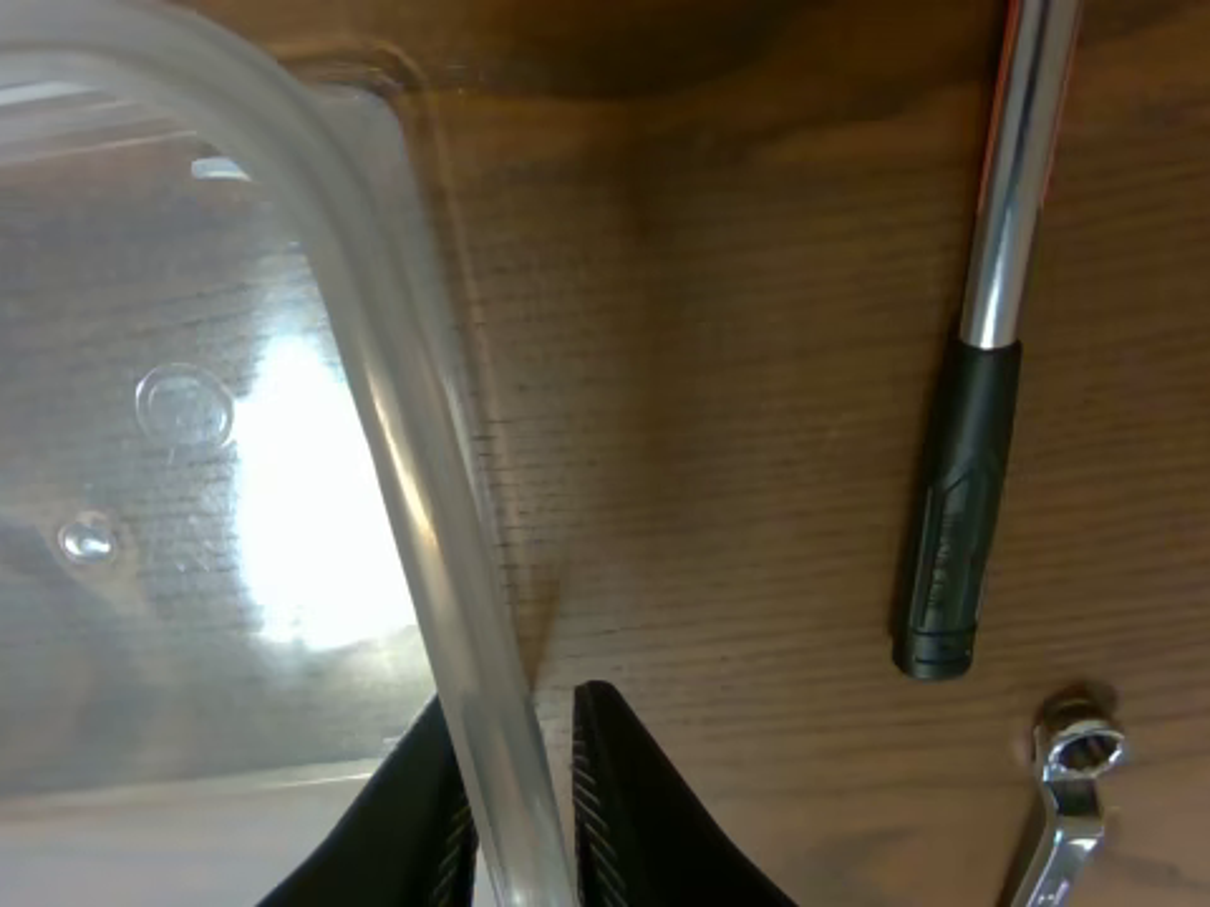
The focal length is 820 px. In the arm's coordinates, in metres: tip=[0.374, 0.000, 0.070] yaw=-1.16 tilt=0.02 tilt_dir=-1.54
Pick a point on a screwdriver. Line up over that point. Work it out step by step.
Screwdriver: pixel (976, 391)
Spot straight below the gripper: (505, 449)
Gap right in the picture ≈ 0.089 m
Gap up in the picture ≈ 0.018 m
Picture right, in the arm's axes = (cos(yaw), sin(yaw)) = (cos(-1.16), sin(-1.16)) = (0.399, -0.917)
Picture up, in the arm's axes = (-sin(yaw), cos(yaw)) = (0.917, 0.399)
Move = gap right × picture right + gap up × picture up = 0.089 × (0.399, -0.917) + 0.018 × (0.917, 0.399) = (0.052, -0.074) m
Target = tip + move = (0.374, 0.000) + (0.052, -0.074) = (0.426, -0.074) m
Distance to move = √(0.052² + (-0.074)²) = 0.090 m
Lined up to begin with (within 0.02 m)? 0.090 ≥ 0.02, so no
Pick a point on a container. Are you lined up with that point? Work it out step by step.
Container: pixel (107, 600)
Spot straight below the gripper: (505, 449)
Gap right in the picture ≈ -0.091 m
Gap up in the picture ≈ -0.040 m
Picture right, in the arm's axes = (cos(yaw), sin(yaw)) = (cos(-1.16), sin(-1.16)) = (0.399, -0.917)
Picture up, in the arm's axes = (-sin(yaw), cos(yaw)) = (0.917, 0.399)
Move = gap right × picture right + gap up × picture up = -0.091 × (0.399, -0.917) + (-0.040) × (0.917, 0.399) = (-0.073, 0.067) m
Target = tip + move = (0.374, 0.000) + (-0.073, 0.067) = (0.301, 0.067) m
Distance to move = √((-0.073)² + 0.067²) = 0.099 m
Lined up (within 0.02 m)? 0.099 ≥ 0.02, so no
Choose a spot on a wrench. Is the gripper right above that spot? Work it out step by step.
Wrench: pixel (1077, 731)
Spot straight below the gripper: (505, 449)
Gap right in the picture ≈ 0.140 m
Gap up in the picture ≈ -0.073 m
Picture right, in the arm's axes = (cos(yaw), sin(yaw)) = (cos(-1.16), sin(-1.16)) = (0.399, -0.917)
Picture up, in the arm's axes = (-sin(yaw), cos(yaw)) = (0.917, 0.399)
Move = gap right × picture right + gap up × picture up = 0.140 × (0.399, -0.917) + (-0.073) × (0.917, 0.399) = (-0.011, -0.158) m
Target = tip + move = (0.374, 0.000) + (-0.011, -0.158) = (0.363, -0.158) m
Distance to move = √((-0.011)² + (-0.158)²) = 0.158 m
Lined up (within 0.02 m)? 0.158 ≥ 0.02, so no
